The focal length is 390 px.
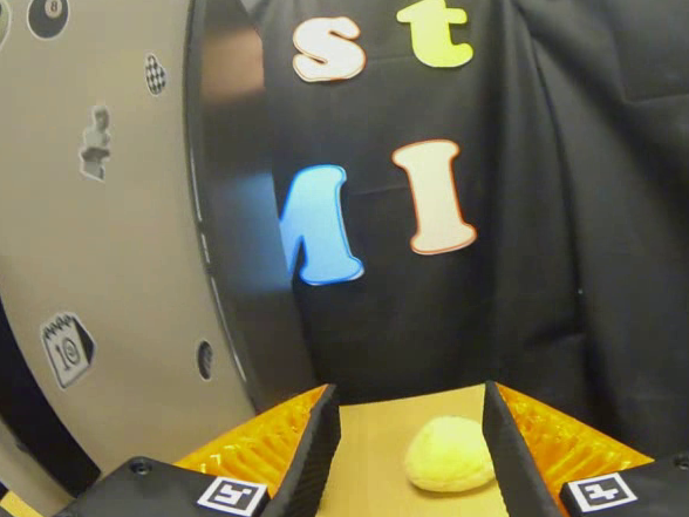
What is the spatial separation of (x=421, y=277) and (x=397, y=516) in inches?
8.17

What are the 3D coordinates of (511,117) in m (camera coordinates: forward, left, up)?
(0.279, -0.142, 0.139)

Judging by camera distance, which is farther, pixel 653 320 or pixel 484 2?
pixel 484 2

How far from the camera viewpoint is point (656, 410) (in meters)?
0.191

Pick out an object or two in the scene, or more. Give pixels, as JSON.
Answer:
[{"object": "door", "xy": [54, 204]}, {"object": "yellow ball", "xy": [449, 454]}]

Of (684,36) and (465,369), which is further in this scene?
(465,369)

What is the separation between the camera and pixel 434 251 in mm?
300

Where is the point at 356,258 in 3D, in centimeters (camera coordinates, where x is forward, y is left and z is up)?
(29.8, -1.0, 0.0)

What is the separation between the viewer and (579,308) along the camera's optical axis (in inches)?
10.55

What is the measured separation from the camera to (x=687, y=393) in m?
0.170

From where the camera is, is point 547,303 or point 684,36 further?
point 547,303

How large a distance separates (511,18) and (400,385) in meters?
0.420

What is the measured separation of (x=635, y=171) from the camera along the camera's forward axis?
7.86 inches

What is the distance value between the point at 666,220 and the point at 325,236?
10.10 inches

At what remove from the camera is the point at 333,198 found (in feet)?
0.954

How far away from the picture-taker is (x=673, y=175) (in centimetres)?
17.1

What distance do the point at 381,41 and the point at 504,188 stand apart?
186 mm

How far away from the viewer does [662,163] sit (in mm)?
177
